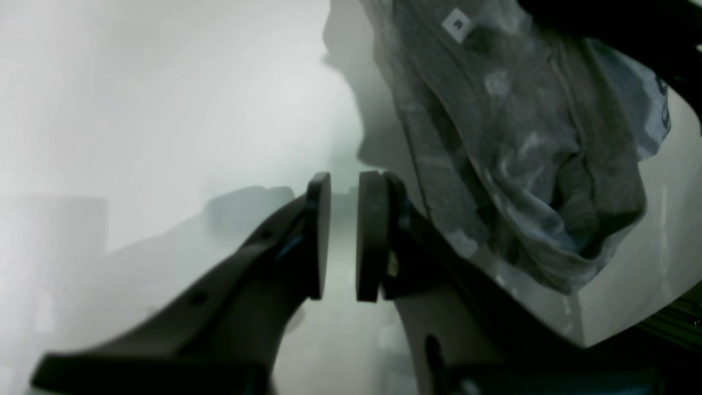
Operator: Tell me which of the surface at (188, 146) and the surface at (628, 324) sits nearer to the lens.
Robot: surface at (188, 146)
Operator: Tell me which of the surface at (334, 314) and the surface at (655, 267) sits nearer to the lens.
Robot: surface at (334, 314)
Operator: Tell me which of the surface at (661, 156) and the surface at (367, 106) sits nearer to the lens.
Robot: surface at (367, 106)
Operator: Give me the range from the camera to the surface at (449, 53). (Unit: m) Roughly is fine. Just the number.
Robot: 0.16
Operator: I want to know how far the surface at (367, 106) is from the surface at (655, 267). (Unit: m) Roughly is fine. Just the number.
Robot: 0.47
Operator: What's the as-the-crow-flies distance from the surface at (628, 324) to the surface at (449, 53)? (Unit: m) Roughly is fine. Just the number.
Robot: 0.45
